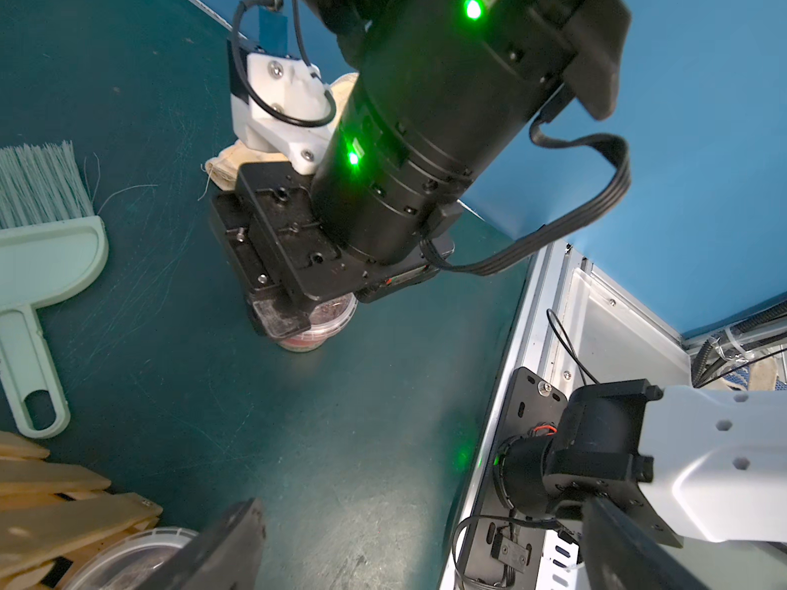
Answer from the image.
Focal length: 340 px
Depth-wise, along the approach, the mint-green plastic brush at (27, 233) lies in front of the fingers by 15.8 centimetres.
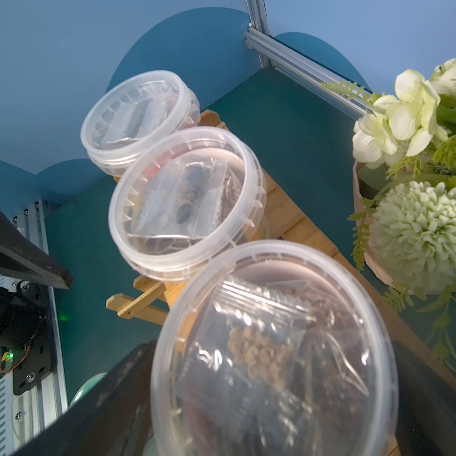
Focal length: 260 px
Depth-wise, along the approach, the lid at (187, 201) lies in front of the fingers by 4.0 centimetres.
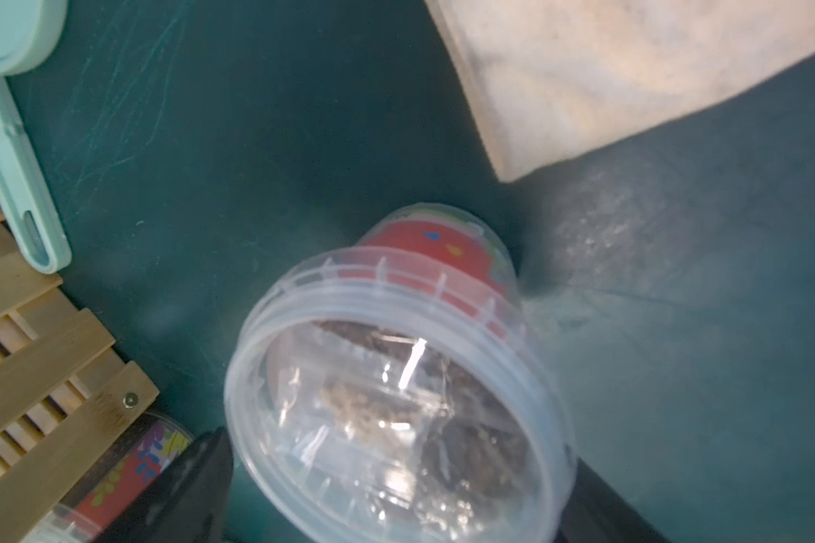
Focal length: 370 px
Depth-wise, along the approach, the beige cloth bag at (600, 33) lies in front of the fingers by 3.3 centimetres.
